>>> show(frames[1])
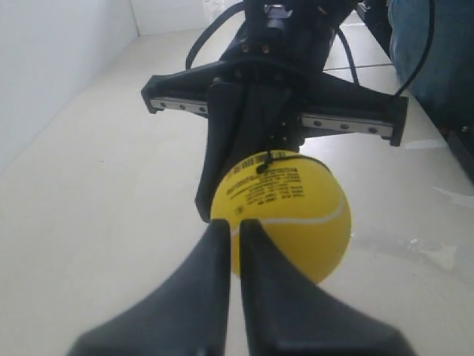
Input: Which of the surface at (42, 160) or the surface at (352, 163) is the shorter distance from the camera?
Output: surface at (352, 163)
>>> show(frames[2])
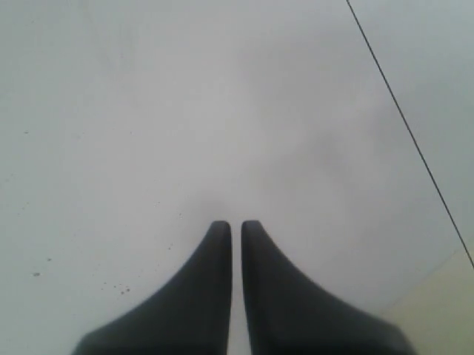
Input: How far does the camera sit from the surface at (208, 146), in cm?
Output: 65.9
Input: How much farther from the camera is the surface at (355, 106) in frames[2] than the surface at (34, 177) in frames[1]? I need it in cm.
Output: 17.7
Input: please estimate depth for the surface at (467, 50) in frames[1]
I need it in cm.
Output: 49.7
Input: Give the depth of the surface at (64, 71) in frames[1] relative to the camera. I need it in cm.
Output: 78.3
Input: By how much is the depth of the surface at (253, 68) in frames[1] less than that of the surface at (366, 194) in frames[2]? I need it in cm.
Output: 57.4
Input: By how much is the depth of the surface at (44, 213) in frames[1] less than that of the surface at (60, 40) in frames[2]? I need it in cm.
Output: 8.1
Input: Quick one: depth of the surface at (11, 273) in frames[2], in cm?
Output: 55.0
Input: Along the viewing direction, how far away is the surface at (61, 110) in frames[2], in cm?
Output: 59.0
